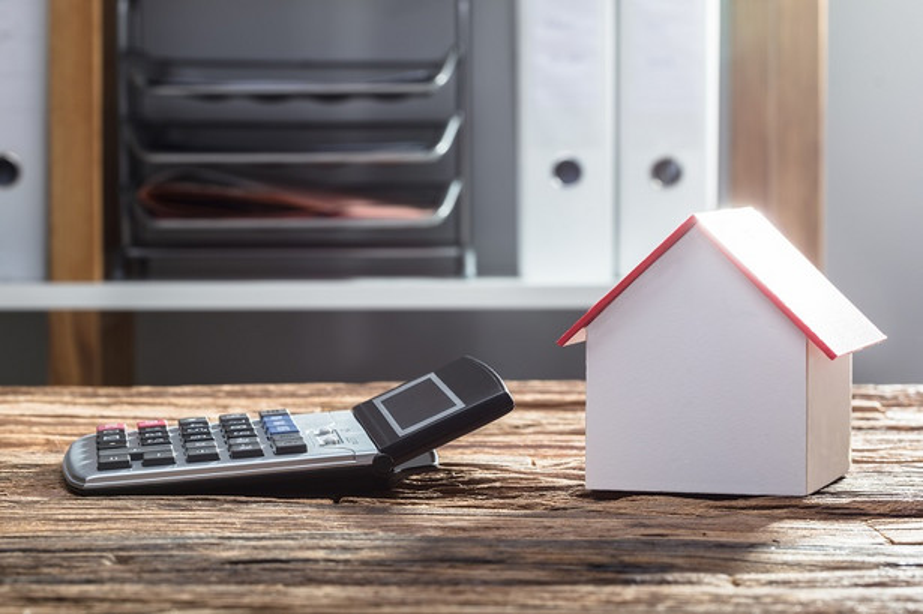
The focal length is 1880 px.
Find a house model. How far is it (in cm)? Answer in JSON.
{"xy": [721, 365], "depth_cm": 68.6}
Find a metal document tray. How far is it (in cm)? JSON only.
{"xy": [291, 144], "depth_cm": 165.2}
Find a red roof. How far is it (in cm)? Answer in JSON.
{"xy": [766, 276], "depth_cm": 68.8}
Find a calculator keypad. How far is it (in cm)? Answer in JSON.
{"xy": [201, 440], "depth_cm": 72.8}
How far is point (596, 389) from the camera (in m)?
0.703
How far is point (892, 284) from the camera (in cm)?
171.3
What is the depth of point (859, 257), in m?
1.704
